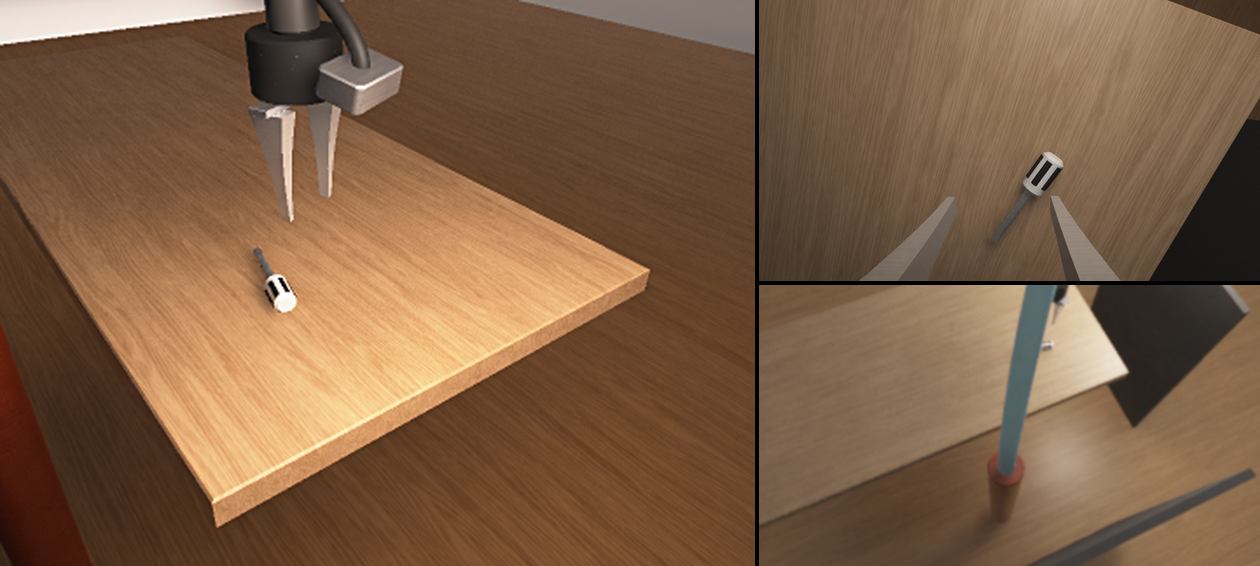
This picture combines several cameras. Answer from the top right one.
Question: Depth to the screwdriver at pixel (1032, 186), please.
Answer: It's roughly 20.6 centimetres from the lens.

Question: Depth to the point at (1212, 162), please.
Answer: It's roughly 21.4 centimetres from the lens.

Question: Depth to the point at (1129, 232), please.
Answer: It's roughly 23.4 centimetres from the lens.

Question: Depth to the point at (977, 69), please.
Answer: It's roughly 20.8 centimetres from the lens.

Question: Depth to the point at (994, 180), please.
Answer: It's roughly 23.1 centimetres from the lens.

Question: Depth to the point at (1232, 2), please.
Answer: It's roughly 83.6 centimetres from the lens.

